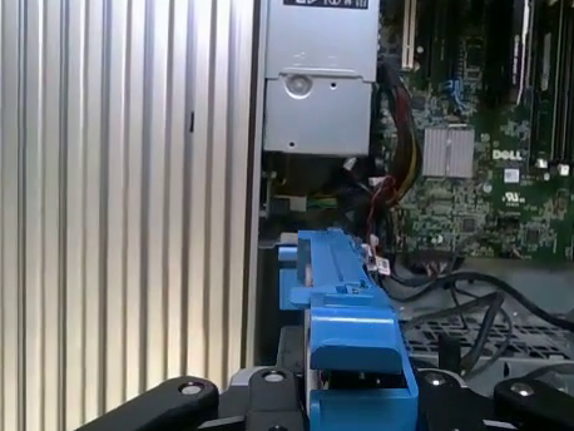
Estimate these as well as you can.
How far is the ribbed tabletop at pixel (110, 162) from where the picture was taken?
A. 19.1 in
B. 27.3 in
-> A.
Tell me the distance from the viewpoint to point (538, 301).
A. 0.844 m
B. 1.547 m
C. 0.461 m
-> C.
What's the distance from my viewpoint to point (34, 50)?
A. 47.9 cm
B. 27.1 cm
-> A.
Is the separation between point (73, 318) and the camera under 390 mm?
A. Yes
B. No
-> B.
